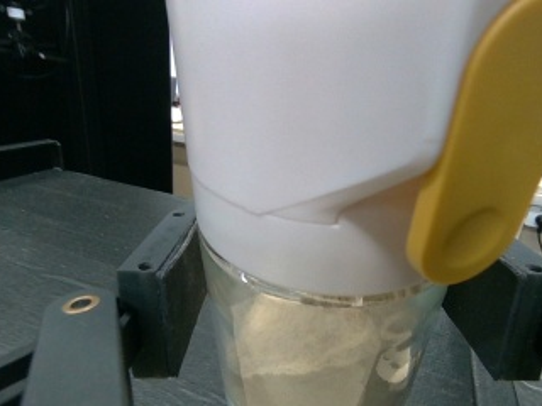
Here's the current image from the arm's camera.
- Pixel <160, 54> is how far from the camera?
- 143.9 centimeters
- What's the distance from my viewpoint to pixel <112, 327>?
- 6.1 centimeters
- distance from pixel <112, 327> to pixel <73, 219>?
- 27.2 centimeters
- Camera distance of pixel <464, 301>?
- 8.5 centimeters
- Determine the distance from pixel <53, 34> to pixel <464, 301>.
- 138.5 centimeters
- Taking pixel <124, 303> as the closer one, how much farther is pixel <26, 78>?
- 111.8 centimeters
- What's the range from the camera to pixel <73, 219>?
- 29.8 centimeters
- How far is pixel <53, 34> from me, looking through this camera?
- 114.4 centimeters
